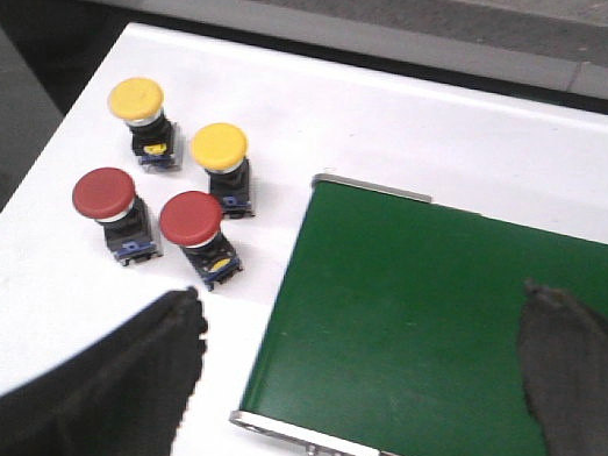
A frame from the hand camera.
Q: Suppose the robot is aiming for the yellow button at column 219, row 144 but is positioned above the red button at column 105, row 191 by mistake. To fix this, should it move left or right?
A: right
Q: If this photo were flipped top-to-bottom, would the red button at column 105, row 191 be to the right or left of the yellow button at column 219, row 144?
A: left
